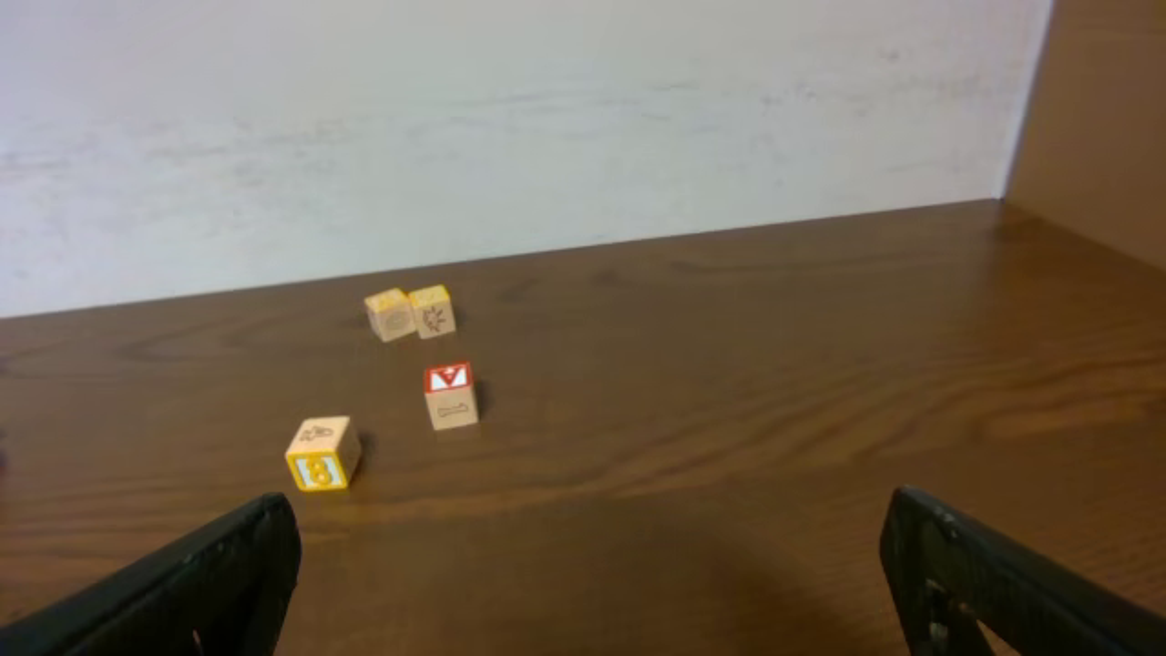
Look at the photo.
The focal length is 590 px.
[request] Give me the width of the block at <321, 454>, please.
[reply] It measures about 0.041 m.
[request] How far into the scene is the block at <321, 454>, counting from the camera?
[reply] Its depth is about 0.333 m.
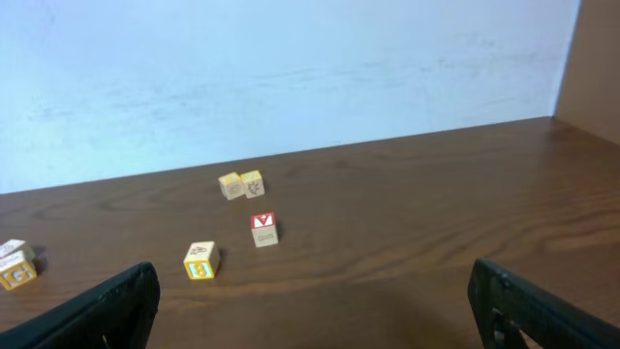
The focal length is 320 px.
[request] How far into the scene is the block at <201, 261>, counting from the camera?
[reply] Its depth is about 0.354 m.
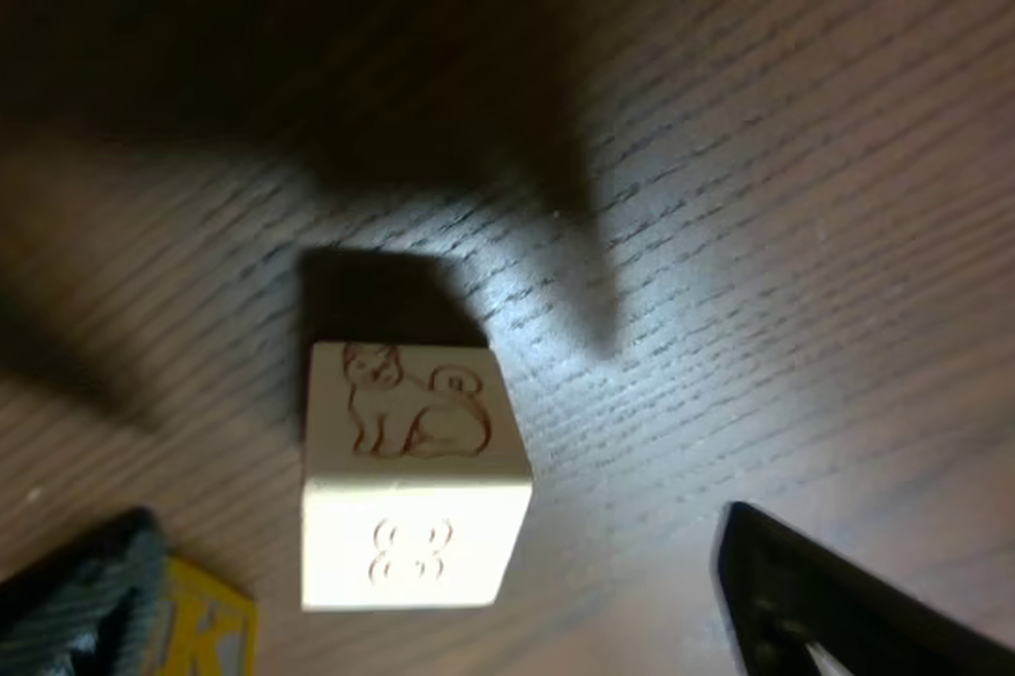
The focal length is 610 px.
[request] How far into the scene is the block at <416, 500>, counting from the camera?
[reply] Its depth is about 0.079 m.
